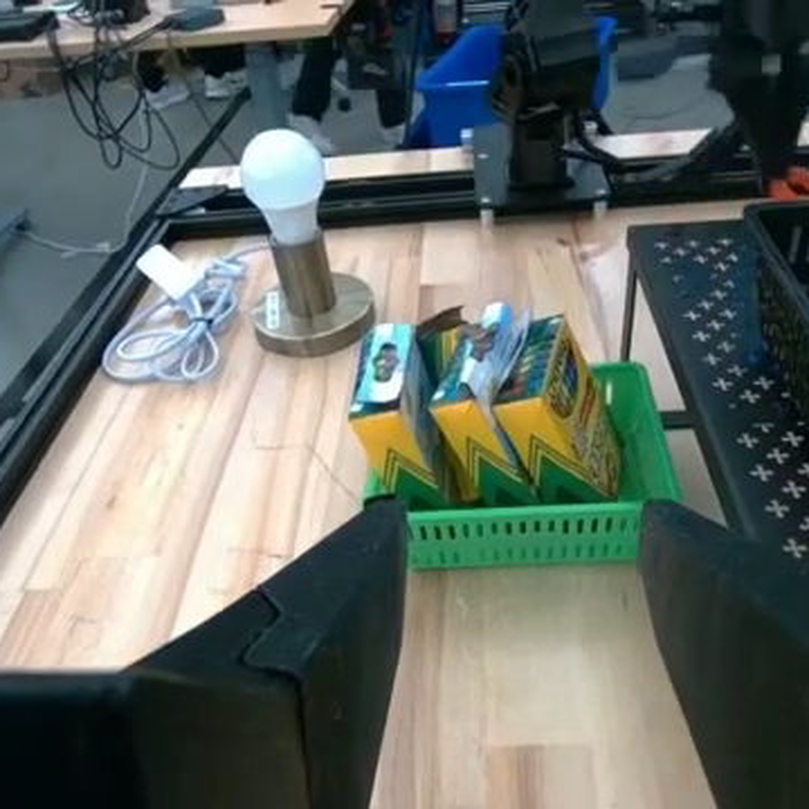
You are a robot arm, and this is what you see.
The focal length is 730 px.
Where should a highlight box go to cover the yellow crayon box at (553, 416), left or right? right
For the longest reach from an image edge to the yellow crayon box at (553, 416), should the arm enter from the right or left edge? left
